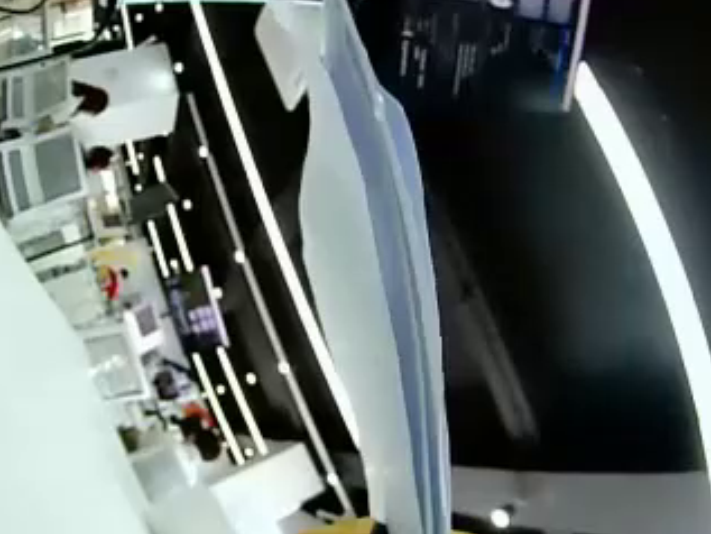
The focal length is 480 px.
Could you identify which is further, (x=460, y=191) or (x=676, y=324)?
(x=460, y=191)

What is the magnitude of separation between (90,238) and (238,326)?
10.818ft

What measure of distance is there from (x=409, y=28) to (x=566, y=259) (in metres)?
2.084

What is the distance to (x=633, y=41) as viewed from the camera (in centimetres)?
169.5

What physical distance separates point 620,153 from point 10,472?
190.2cm

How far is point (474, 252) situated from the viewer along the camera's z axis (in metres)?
2.897

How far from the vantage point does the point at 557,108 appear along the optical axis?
2.379 feet

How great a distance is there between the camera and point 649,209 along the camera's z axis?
1.520m

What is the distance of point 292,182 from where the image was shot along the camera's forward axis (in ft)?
14.040

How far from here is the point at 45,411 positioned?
13.57 inches

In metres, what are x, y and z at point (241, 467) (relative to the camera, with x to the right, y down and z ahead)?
(-1.447, 2.467, 5.380)

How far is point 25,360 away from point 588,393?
267.2 cm

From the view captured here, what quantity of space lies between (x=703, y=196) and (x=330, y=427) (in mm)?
4552

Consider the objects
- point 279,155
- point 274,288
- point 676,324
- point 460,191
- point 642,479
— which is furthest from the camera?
point 274,288

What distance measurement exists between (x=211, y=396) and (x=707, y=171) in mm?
5898

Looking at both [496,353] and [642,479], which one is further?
[496,353]

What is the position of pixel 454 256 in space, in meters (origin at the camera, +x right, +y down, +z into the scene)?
(0.646, -0.070, 3.056)

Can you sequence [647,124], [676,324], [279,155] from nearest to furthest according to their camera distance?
[676,324]
[647,124]
[279,155]

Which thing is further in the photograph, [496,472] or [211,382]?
[211,382]

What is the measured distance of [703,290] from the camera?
1.704m

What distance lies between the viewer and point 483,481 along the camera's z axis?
3232 millimetres

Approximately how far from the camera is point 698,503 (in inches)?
68.97

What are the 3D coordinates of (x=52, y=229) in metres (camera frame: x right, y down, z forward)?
(-2.302, -0.320, 3.054)
